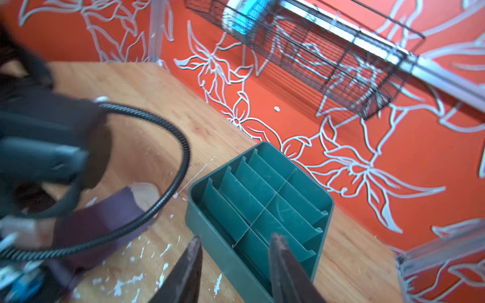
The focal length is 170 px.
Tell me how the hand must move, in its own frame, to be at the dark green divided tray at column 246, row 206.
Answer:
2.5 cm to the right, 19.0 cm down, 21.6 cm forward
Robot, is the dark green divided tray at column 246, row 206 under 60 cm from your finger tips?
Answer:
yes
